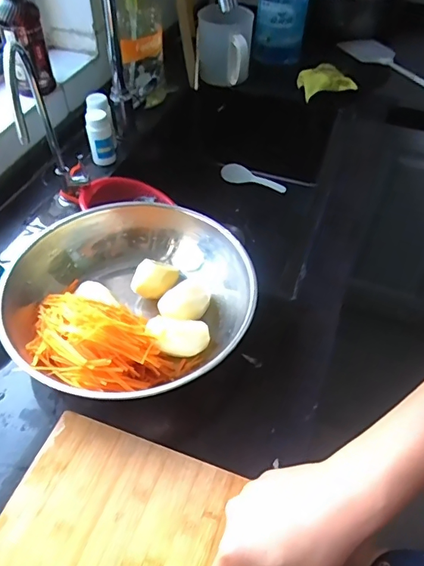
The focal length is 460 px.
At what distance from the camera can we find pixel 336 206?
1260 mm

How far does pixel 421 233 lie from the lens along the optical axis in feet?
4.08

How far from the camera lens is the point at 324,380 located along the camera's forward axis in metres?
0.58

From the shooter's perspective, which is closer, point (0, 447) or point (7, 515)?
point (7, 515)

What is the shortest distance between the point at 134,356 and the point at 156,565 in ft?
0.68

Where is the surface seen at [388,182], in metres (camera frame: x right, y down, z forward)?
(0.451, -0.256, 1.182)

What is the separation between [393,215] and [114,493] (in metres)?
1.06

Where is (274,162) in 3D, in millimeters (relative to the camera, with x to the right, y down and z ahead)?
(160, -308, 1190)

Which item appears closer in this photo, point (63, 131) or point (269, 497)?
point (269, 497)

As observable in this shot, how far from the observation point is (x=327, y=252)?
1369 mm

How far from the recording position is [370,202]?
48.51 inches

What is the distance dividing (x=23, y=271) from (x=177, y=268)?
20.5 centimetres

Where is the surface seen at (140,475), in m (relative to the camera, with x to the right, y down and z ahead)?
(-0.073, 0.197, 0.465)

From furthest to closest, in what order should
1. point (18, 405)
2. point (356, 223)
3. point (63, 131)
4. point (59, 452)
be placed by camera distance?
point (356, 223)
point (63, 131)
point (18, 405)
point (59, 452)

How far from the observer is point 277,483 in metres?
0.33

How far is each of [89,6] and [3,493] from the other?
2.813 ft

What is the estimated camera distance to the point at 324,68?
1103 millimetres

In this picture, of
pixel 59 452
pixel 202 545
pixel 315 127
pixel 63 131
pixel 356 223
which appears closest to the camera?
pixel 202 545

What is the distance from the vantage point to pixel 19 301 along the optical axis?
581mm

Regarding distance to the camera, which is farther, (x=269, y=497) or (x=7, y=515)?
(x=7, y=515)

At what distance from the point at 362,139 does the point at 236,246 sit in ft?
2.14

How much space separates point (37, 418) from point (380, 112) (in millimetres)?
961

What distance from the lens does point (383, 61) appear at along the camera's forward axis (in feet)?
4.01
